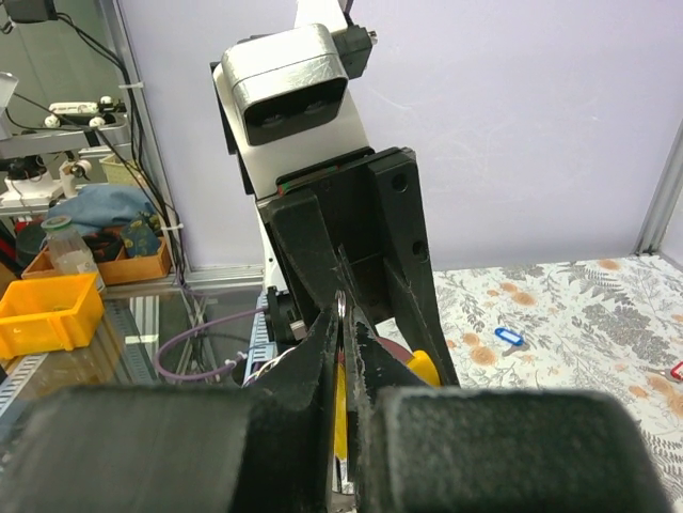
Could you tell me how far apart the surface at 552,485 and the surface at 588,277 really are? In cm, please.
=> ~91.2 centimetres.
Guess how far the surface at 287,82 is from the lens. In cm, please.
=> ~14.6 centimetres.
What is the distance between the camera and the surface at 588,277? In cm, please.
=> ~81.5 centimetres.
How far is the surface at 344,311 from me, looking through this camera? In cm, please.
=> ~14.3 centimetres.
